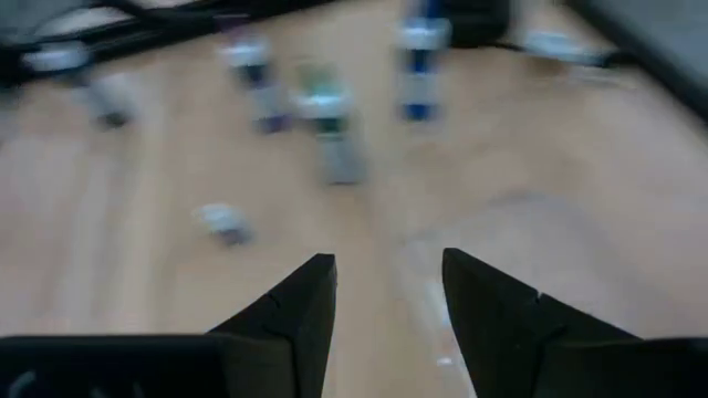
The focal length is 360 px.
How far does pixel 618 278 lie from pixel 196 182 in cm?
37.9

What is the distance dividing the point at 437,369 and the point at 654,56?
366mm

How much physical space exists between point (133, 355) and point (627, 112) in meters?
0.419

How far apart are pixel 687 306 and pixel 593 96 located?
20.8 centimetres

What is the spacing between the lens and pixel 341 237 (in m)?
0.301

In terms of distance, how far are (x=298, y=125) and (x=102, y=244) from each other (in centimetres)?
22.4

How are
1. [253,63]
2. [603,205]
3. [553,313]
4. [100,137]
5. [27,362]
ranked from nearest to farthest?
[27,362]
[553,313]
[603,205]
[253,63]
[100,137]

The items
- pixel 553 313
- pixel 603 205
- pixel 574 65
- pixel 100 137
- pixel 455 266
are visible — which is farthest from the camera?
pixel 100 137

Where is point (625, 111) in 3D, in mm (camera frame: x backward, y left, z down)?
(-334, -254, -84)

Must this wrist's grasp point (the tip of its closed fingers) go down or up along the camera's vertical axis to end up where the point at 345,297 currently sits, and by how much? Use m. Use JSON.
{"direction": "down", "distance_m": 0.055}

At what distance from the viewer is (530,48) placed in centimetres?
38.0

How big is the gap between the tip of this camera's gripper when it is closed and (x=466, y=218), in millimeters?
202

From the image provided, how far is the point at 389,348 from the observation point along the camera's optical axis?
0.808 ft

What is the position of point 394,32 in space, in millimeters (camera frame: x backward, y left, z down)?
(-462, -50, -216)

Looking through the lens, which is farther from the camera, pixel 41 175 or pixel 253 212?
pixel 41 175

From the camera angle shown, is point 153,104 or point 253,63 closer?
point 253,63

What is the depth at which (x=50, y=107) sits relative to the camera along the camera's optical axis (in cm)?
48.3

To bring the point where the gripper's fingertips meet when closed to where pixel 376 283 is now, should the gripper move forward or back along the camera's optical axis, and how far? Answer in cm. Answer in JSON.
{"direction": "forward", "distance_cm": 16.4}

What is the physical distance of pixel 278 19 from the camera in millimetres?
524

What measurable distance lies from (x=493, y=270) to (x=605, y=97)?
353mm

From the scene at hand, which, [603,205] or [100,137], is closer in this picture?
[603,205]

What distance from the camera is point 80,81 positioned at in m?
0.389

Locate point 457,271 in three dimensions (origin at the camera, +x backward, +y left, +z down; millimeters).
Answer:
(-93, -26, 18)

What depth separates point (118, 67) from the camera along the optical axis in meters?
0.514

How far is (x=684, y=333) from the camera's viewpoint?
22.7 centimetres

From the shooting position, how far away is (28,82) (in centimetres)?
51.1

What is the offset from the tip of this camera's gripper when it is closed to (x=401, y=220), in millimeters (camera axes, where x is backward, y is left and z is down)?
(-192, -28, -1)
